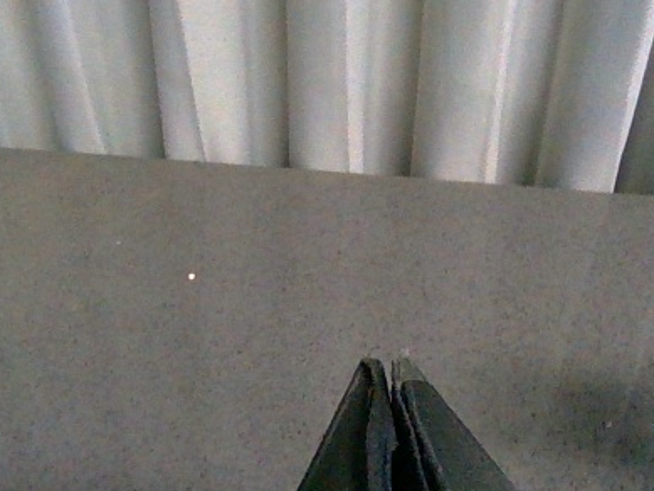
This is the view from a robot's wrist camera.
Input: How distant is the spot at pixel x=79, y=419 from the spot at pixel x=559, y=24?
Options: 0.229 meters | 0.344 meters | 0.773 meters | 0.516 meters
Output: 0.516 meters
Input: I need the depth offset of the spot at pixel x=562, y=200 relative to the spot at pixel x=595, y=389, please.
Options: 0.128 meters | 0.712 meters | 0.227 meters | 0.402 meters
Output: 0.227 meters
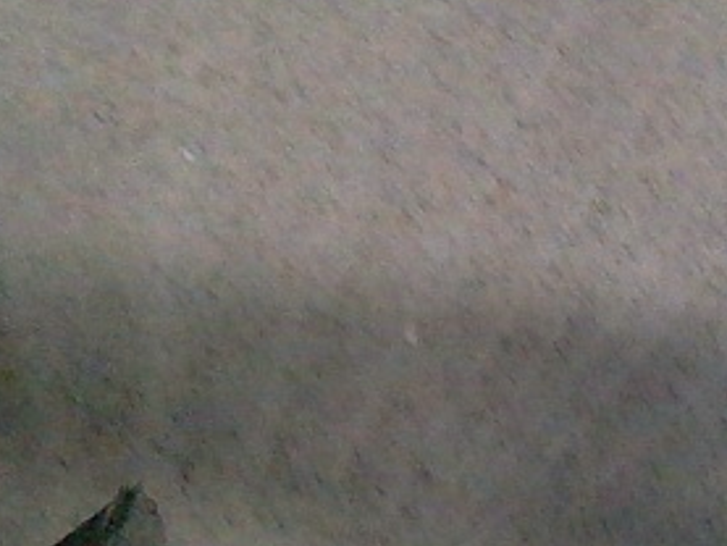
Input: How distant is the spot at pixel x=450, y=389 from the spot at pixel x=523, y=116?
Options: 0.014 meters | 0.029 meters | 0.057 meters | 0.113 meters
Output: 0.113 meters
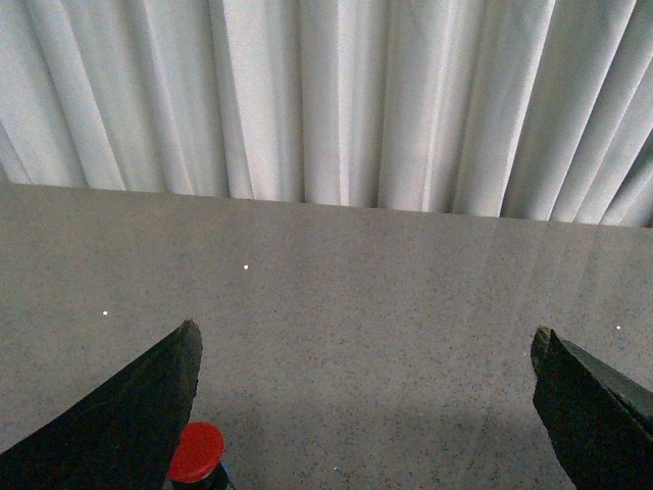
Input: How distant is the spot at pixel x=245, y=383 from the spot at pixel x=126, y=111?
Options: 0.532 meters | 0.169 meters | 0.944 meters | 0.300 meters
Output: 0.532 meters
